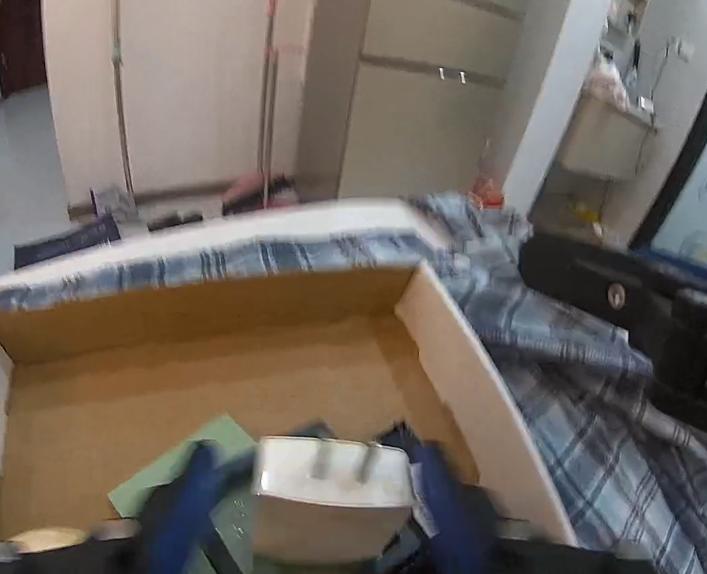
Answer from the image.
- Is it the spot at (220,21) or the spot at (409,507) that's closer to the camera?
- That would be the spot at (409,507).
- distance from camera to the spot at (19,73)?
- I'd say 2542 millimetres.
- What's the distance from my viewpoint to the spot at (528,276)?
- I'd say 112 millimetres.
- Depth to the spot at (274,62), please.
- 1160 millimetres or so.
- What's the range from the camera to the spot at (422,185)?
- Roughly 1420 millimetres from the viewpoint.
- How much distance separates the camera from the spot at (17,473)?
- Its depth is about 129 millimetres.
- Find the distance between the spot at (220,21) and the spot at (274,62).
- It comes to 290 millimetres.
